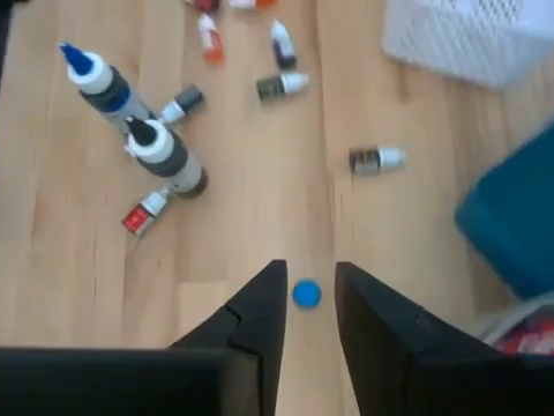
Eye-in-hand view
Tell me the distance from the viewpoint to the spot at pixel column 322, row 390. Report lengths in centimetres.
29.4 cm
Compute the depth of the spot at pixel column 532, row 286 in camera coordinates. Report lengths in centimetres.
27.3 cm
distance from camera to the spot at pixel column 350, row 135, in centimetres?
34.5 cm
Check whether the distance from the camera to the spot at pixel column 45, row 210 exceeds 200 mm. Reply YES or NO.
YES
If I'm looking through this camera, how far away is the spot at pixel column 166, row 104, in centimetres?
37.0 cm
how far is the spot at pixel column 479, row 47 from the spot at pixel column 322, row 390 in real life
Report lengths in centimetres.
30.1 cm
